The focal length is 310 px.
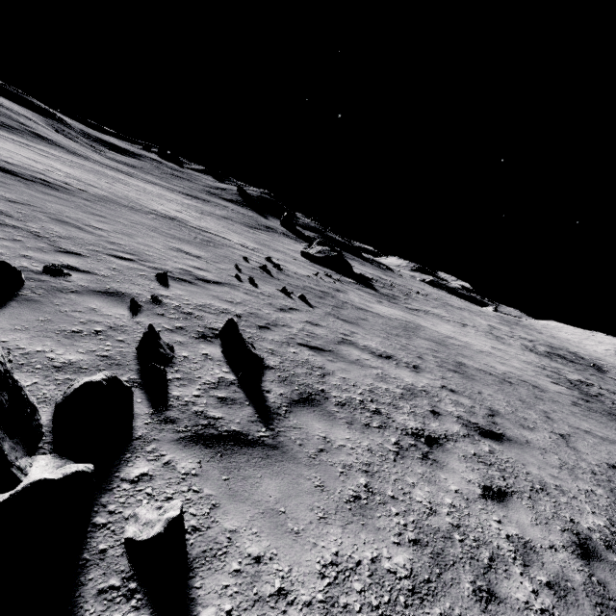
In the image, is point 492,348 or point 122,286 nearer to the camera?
point 122,286

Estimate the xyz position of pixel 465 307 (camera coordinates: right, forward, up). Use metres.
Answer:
(26.38, 51.62, 0.08)

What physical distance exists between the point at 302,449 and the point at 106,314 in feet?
12.3

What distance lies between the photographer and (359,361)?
7.62m

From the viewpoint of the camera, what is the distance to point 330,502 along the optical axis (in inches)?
123

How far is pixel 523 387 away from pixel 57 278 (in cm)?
1504

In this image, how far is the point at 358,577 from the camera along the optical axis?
251 centimetres

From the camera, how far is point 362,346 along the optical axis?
29.5 feet

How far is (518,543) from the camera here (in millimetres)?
3645

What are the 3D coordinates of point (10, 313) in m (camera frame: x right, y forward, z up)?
(-3.84, 3.97, -0.07)

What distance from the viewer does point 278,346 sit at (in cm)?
650

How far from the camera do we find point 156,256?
9.33 metres

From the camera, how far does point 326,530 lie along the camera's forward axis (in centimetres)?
280

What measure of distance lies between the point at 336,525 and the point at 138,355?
321cm

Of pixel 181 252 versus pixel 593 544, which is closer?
pixel 593 544

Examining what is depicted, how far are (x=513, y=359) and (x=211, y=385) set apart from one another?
19945mm

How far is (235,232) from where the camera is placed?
27875 millimetres

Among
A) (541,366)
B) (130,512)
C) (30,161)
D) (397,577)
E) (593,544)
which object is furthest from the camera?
(541,366)

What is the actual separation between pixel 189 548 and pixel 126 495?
642mm

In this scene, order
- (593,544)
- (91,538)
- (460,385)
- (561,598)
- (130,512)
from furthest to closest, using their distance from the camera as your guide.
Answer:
(460,385)
(593,544)
(561,598)
(130,512)
(91,538)

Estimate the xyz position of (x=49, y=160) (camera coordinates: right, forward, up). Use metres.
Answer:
(-17.92, 21.36, 10.25)

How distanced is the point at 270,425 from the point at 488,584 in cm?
266
